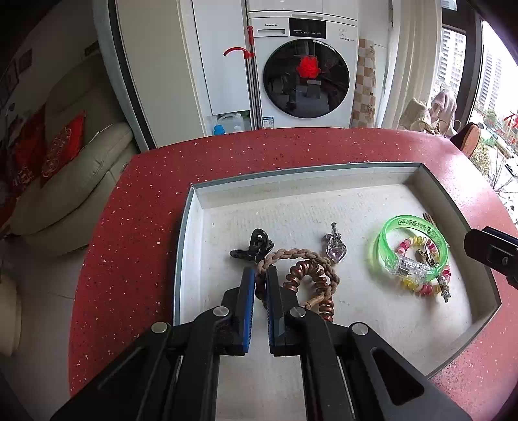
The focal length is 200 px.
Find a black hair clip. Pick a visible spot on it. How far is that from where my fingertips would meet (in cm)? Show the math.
Where the fingertips would meet: at (260, 273), depth ≈ 13.1 cm
Black hair clip: at (255, 246), depth ≈ 16.1 cm
Ahead = object depth - fingertip depth = 16.1 - 13.1 = 3.0 cm
Right of the fingertips ≈ -0.4 cm
Down from the fingertips ≈ -1.4 cm
Straight-line distance = √(ahead² + right² + down²) = √(3.0² + (-0.4)² + (-1.4)²) = 3.3 cm
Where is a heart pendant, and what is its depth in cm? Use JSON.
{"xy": [336, 245], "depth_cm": 16.7}
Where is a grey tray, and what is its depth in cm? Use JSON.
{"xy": [189, 233], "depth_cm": 17.0}
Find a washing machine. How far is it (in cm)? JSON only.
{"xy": [306, 71], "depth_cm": 83.9}
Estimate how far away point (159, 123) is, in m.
0.750
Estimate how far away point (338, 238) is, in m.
0.172
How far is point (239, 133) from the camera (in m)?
0.329
